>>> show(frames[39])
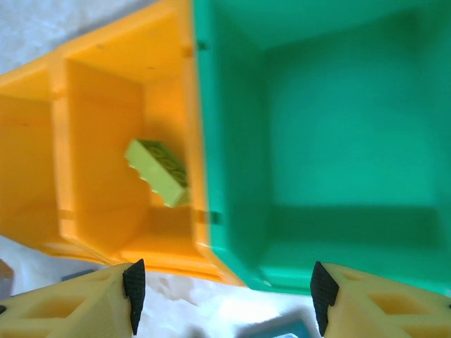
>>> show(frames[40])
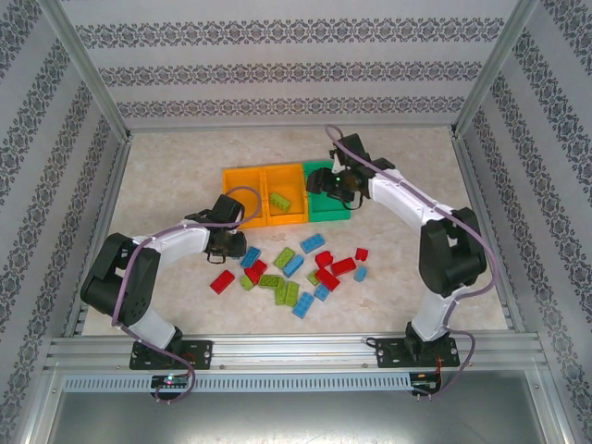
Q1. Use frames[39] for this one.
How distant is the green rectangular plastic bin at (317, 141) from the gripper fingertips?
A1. Looks like 12.8 cm.

